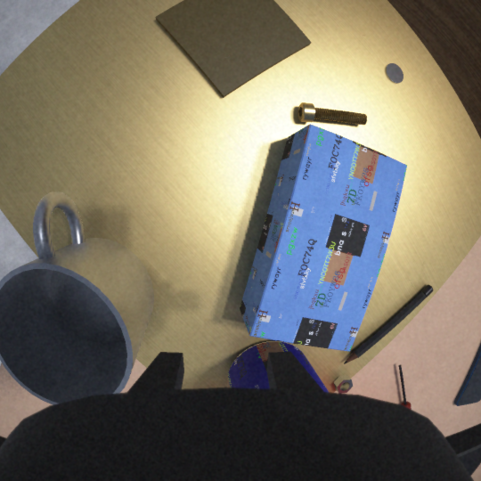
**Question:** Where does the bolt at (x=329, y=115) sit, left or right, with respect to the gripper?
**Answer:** right

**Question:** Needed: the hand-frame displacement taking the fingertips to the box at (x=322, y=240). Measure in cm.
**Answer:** right: 6.1; up: 0.8; forward: 10.9

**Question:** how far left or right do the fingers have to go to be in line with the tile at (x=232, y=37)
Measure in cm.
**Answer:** right: 0.6

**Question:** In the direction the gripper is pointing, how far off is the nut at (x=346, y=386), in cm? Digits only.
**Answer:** 14.6

